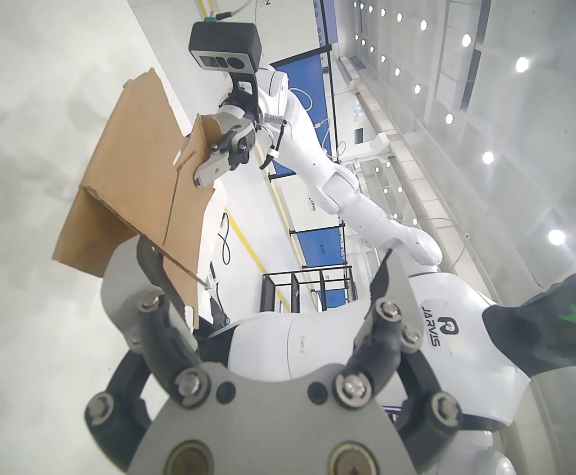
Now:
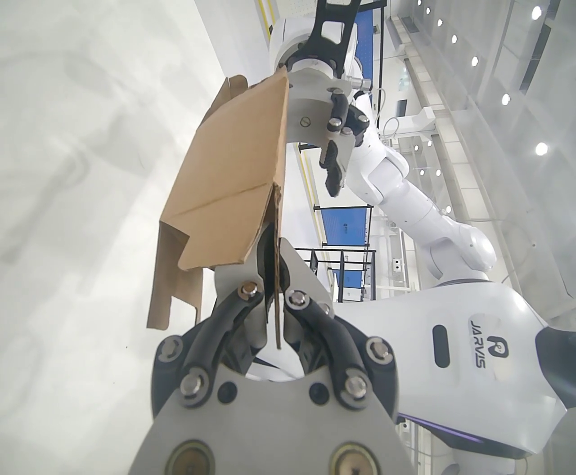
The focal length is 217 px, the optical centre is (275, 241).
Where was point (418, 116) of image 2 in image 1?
[374, 142]
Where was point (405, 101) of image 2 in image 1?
[361, 130]
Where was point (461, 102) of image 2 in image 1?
[410, 126]
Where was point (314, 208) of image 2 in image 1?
[290, 232]
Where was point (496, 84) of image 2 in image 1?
[439, 106]
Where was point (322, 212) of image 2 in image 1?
[298, 236]
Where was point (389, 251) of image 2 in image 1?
[368, 267]
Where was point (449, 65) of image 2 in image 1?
[395, 95]
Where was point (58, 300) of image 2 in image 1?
[43, 319]
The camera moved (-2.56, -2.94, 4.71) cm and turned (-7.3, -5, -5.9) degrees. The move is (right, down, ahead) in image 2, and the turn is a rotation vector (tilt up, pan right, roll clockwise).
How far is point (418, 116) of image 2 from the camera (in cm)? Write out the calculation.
Match in image 1: (374, 142)
Lens distortion: too large to triangulate
Estimated depth: about 478.1 cm
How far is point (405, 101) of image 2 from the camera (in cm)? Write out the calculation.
Match in image 1: (361, 130)
Lens distortion: too large to triangulate
Estimated depth: about 507.4 cm
